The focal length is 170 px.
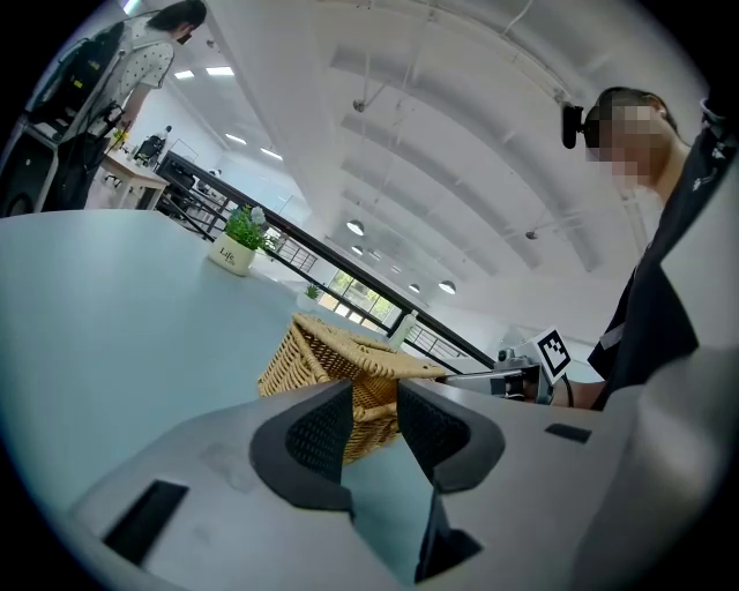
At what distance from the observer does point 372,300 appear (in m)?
7.16

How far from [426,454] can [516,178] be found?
11.005 feet

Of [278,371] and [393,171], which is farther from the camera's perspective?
[393,171]

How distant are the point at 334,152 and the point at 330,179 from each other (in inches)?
33.13

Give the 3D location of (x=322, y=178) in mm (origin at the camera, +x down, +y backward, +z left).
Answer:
(-2946, -3859, 1232)

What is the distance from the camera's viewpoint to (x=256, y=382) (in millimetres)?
167

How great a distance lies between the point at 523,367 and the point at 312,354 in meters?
0.24

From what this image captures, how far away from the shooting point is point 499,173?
6.700 ft

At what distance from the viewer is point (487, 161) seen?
6.509 ft

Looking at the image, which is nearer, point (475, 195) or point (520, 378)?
point (520, 378)

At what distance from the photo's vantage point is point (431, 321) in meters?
1.12

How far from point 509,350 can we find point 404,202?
4.58 m

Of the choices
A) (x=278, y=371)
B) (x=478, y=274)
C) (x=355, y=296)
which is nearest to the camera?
(x=278, y=371)

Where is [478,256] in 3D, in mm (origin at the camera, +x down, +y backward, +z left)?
(-1003, -4138, -2808)

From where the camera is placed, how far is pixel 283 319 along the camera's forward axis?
370 mm

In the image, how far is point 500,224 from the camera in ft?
9.56

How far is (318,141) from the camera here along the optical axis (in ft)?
8.84

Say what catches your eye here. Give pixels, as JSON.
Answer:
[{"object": "box", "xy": [334, 359]}]
